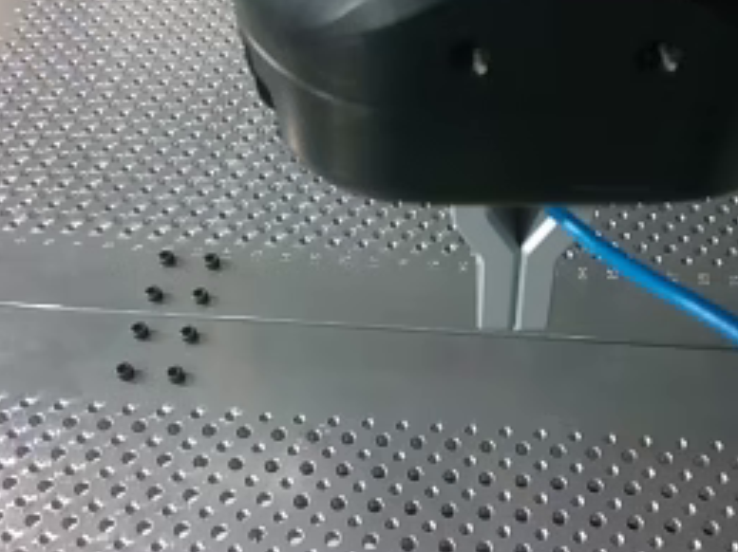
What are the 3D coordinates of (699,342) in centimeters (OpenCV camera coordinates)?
(20.5, 4.2, 52.4)

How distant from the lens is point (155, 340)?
21.62 inches

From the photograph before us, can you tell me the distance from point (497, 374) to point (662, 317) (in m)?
0.116

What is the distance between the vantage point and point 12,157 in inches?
26.16

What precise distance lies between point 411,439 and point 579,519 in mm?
103

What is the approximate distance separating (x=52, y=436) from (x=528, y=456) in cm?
27.0

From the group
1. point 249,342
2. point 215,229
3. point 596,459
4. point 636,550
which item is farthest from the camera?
point 215,229

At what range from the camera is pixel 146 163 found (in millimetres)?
655

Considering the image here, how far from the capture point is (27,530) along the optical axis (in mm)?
474

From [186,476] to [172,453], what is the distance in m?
0.017

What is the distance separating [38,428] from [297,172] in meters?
0.248

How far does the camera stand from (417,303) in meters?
0.556

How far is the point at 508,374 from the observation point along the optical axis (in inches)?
20.36

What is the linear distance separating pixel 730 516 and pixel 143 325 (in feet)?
1.189

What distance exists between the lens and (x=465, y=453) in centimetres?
48.6

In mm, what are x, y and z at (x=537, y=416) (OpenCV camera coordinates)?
(98, 82, 498)

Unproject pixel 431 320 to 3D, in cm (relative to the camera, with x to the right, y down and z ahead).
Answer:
(4.0, 2.8, 54.7)

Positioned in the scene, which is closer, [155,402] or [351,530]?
[351,530]

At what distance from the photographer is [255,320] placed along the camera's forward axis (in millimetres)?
555

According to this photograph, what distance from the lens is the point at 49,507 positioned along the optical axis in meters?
0.482

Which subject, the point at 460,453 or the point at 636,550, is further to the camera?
the point at 460,453

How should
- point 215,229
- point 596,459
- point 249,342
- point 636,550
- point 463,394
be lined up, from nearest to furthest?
1. point 636,550
2. point 596,459
3. point 463,394
4. point 249,342
5. point 215,229

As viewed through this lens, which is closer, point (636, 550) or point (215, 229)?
point (636, 550)
